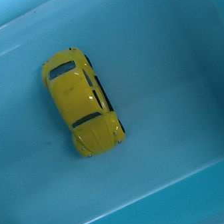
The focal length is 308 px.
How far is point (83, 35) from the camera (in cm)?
30.9
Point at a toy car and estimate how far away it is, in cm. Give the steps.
Position in the image: (83, 100)
Edges: (57, 52), (106, 151)
Apparent size = sqrt((106 - 57)^2 + (151 - 52)^2) = 110 px
True size: about 10.5 cm
Distance from the camera = focal length * true size / apparent size = 308 * 10.5 / 110 = 29.4 cm
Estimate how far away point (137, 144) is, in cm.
31.3
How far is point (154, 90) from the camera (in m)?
0.31
